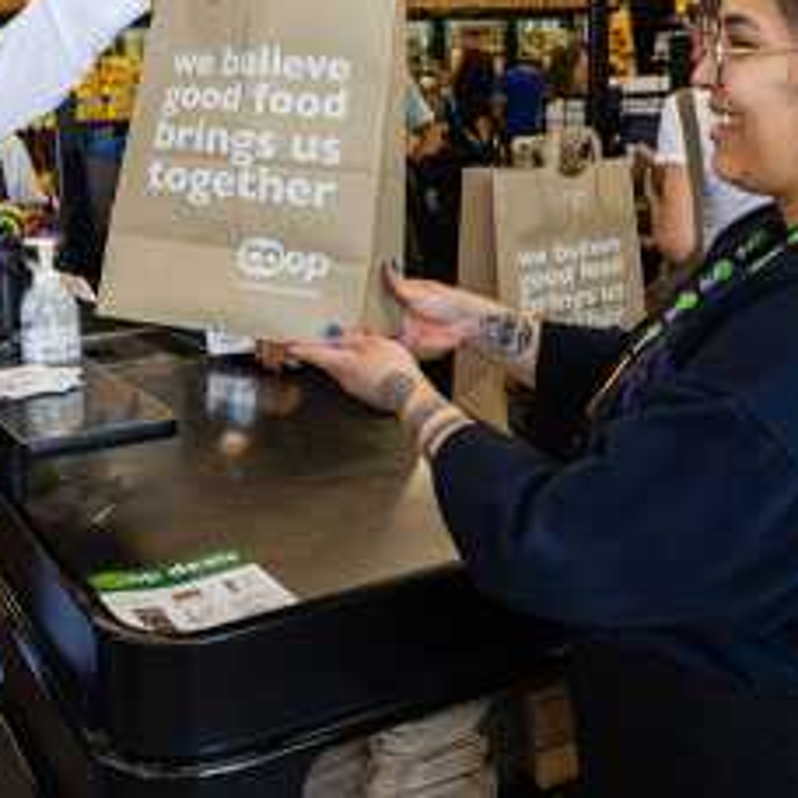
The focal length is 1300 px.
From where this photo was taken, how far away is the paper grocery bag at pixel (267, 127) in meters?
1.25
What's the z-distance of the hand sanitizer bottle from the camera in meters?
1.75
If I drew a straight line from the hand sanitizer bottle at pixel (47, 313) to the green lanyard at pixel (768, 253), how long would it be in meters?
0.96
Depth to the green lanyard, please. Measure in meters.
1.08
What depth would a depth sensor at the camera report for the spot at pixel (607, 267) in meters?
1.78
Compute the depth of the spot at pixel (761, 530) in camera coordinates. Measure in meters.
0.94
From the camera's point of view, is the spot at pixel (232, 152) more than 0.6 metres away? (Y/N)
Y
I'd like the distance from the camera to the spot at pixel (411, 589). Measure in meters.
1.30
